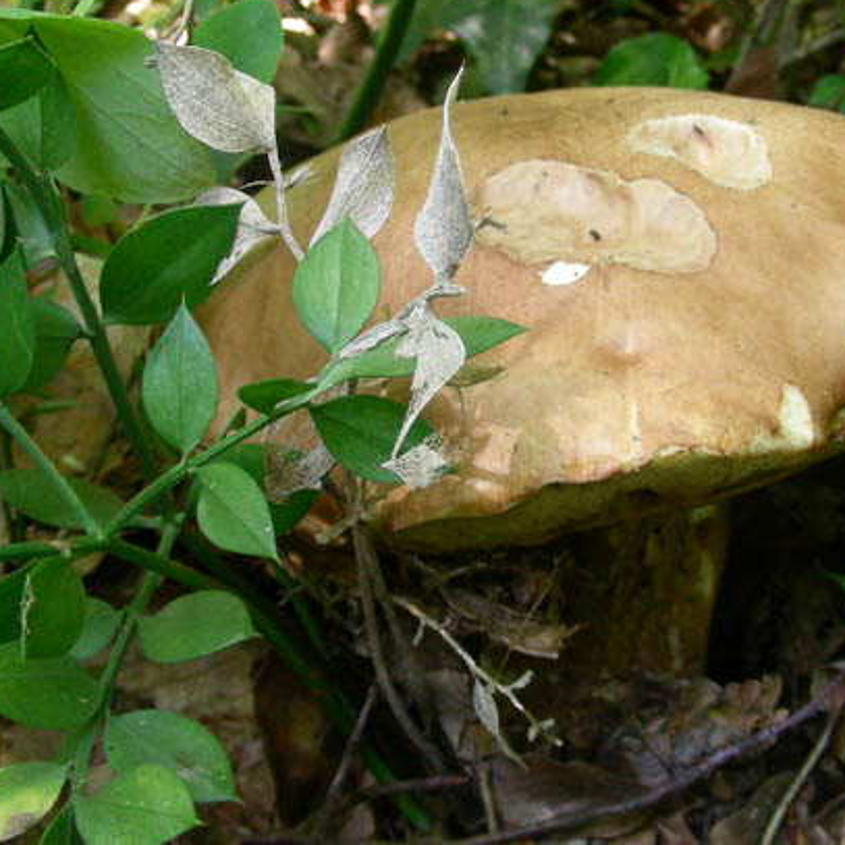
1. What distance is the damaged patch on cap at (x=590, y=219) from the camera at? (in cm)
~31.2 cm
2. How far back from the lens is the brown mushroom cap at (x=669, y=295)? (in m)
~0.291 m
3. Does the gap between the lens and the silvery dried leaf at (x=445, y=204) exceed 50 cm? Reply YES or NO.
NO
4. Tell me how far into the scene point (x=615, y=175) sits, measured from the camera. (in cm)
~32.1 cm
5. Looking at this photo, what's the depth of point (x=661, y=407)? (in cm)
~27.5 cm
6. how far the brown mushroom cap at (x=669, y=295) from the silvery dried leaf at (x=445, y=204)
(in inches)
~2.7 in
